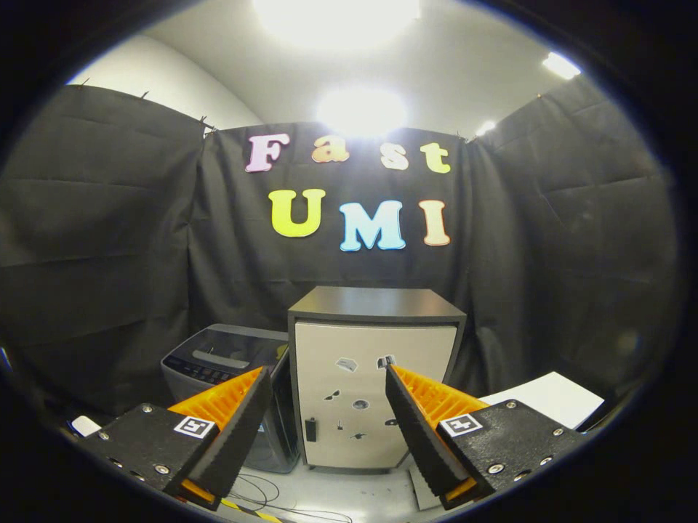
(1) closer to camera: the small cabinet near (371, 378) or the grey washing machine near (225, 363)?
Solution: The small cabinet
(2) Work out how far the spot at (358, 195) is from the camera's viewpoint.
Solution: 4.3 feet
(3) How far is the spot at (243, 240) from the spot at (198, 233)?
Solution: 0.9 feet
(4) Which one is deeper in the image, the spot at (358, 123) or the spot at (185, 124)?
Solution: The spot at (358, 123)
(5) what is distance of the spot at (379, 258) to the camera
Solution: 4.2 feet
